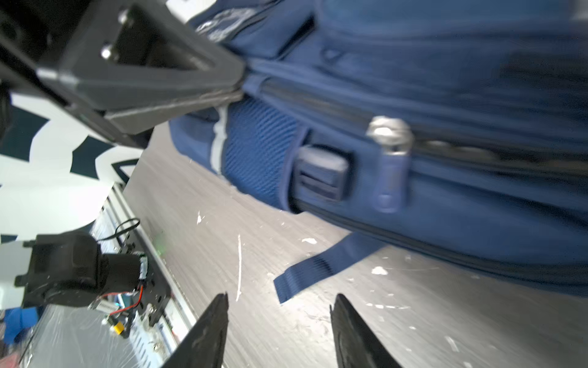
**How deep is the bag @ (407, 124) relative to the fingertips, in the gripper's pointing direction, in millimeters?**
25

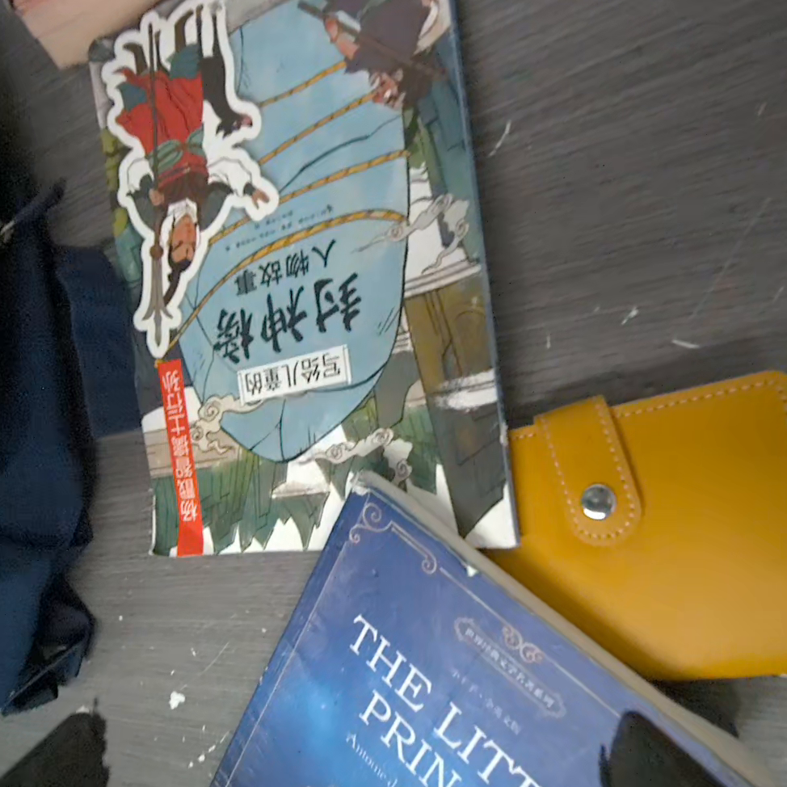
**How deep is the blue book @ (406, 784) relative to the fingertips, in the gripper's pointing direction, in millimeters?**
60

